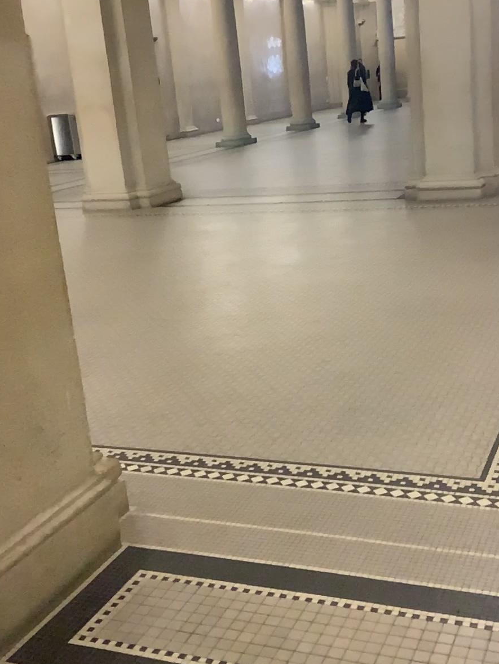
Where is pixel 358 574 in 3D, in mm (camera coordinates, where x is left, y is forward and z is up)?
(-331, 2734, -737)

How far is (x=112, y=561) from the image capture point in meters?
2.97

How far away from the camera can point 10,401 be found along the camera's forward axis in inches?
103

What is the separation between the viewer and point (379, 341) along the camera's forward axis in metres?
4.80

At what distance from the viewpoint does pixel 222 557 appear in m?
2.93

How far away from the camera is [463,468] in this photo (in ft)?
11.0

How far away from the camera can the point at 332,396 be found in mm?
4170

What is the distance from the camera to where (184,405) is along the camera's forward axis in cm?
426

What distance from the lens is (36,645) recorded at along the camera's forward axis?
8.37 feet

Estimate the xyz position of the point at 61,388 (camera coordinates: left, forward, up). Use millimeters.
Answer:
(585, 2852, -176)

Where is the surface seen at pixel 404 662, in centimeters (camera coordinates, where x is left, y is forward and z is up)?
(-40, 230, -85)

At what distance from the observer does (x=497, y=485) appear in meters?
3.17
